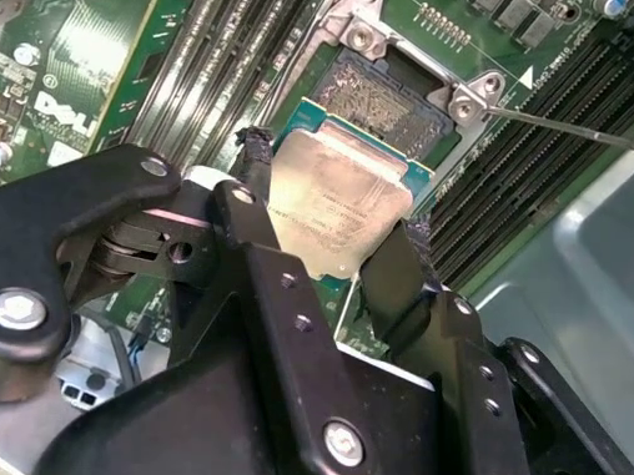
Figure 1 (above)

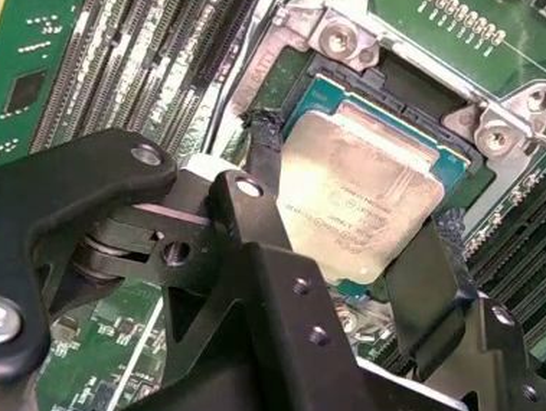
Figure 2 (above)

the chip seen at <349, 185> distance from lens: 0.142 meters
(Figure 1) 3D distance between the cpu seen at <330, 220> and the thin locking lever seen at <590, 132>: 0.076 meters
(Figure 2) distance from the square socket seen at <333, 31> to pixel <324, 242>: 0.053 meters
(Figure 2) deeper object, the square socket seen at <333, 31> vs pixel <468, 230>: Pixel <468, 230>
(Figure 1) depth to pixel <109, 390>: 0.280 meters
